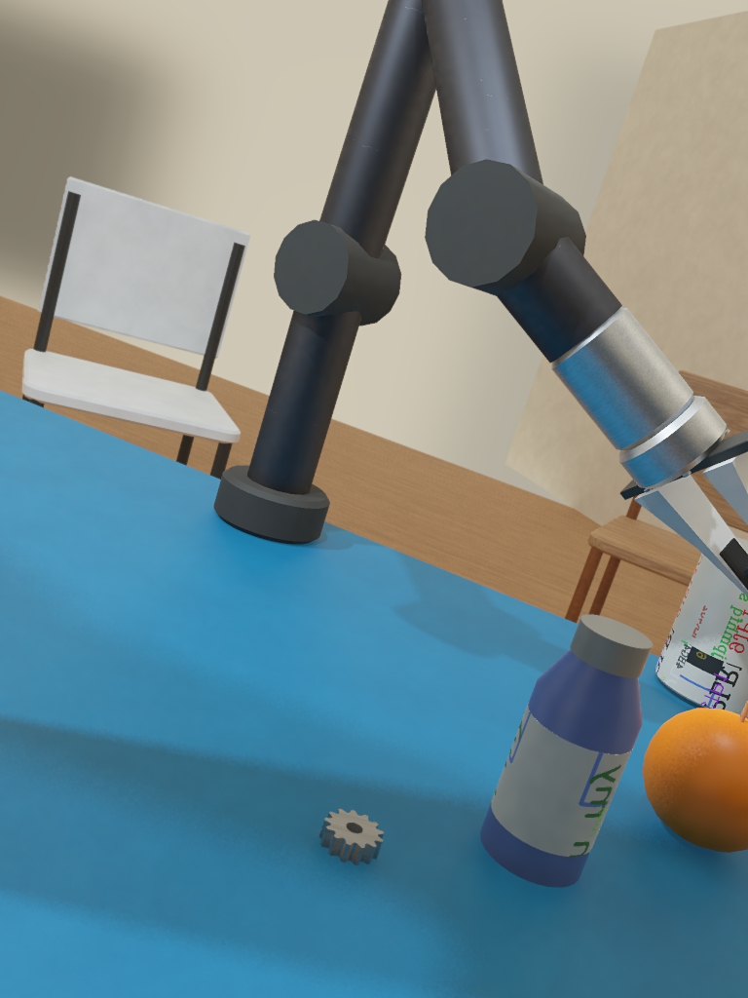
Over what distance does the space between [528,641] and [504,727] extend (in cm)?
15.6

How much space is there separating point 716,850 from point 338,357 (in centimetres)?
41.5

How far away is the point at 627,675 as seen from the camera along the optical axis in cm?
37.4

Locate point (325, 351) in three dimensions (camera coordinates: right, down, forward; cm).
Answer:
(-3.5, -10.8, 69.4)

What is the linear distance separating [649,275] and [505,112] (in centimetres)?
452.7

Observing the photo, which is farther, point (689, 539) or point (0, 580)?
point (689, 539)

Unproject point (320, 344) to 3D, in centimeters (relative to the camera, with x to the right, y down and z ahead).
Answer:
(-3.9, -11.2, 69.2)

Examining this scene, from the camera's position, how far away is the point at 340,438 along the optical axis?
4.878 meters

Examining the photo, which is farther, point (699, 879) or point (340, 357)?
point (340, 357)

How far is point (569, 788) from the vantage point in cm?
37.6

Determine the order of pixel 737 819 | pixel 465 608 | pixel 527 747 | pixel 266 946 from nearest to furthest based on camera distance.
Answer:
pixel 266 946 < pixel 527 747 < pixel 737 819 < pixel 465 608

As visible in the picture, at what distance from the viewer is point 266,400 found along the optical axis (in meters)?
5.303

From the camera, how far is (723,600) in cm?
63.0

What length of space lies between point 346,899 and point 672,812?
181mm

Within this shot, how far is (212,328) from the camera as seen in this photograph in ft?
7.489

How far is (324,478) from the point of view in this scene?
391.0 cm

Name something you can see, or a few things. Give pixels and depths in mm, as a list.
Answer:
- gear (351, 837): 364 mm

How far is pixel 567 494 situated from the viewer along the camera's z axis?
506.1 cm
